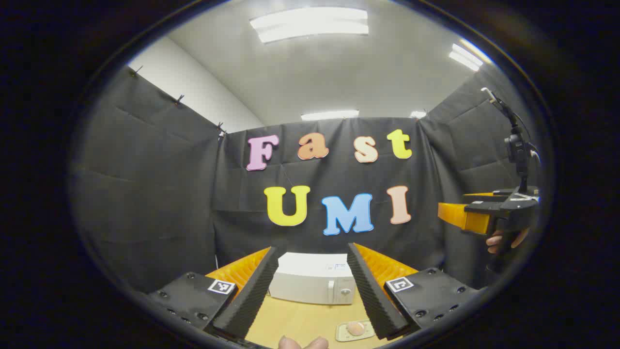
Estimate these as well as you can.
The direct distance between the white microwave oven @ 314,280 and the spot at 394,161 works out to 113 cm.
The white microwave oven @ 314,280 sits 56 cm from the camera.
The real-world distance between the spot at 222,99 and the spot at 254,73 is approximately 75 cm.
Seen from the camera, the spot at 394,161 lies at a depth of 116 cm.
